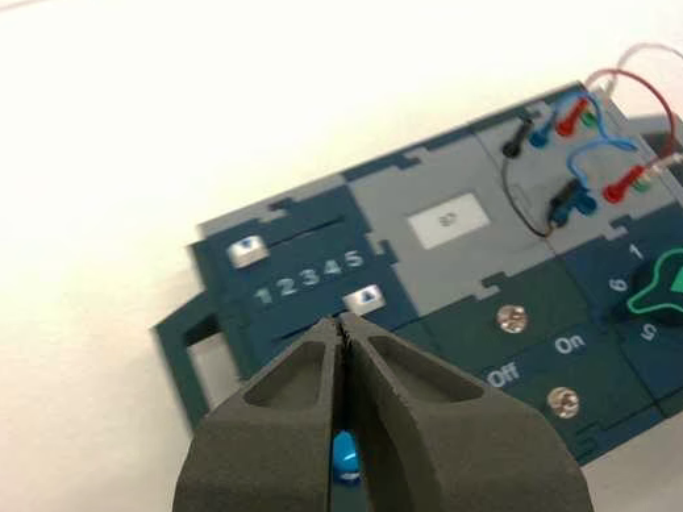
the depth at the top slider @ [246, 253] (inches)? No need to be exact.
13 in.
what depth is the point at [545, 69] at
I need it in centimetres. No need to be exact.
52 cm.
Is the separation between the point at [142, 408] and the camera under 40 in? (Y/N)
Y.
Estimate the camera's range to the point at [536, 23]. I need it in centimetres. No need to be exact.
54 cm.
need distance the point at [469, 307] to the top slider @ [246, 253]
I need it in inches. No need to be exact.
5 in.
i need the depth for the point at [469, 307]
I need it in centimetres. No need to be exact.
35 cm.
